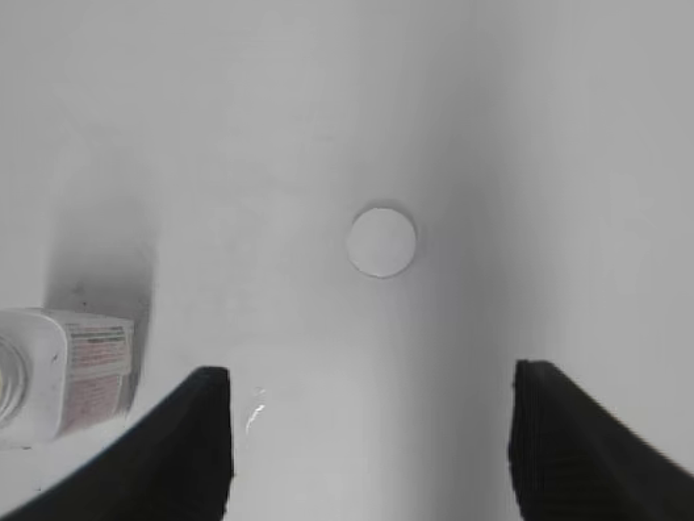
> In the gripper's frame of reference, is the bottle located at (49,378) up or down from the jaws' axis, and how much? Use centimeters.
7.4 cm down
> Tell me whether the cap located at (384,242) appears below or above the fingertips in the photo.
above
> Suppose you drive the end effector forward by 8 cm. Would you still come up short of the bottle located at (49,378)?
yes
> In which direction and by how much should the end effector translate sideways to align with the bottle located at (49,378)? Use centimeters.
13.0 cm to the left
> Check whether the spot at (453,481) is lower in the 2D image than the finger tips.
yes
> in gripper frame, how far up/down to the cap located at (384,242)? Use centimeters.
5.8 cm down
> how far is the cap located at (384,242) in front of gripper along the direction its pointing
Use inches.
~9.3 in
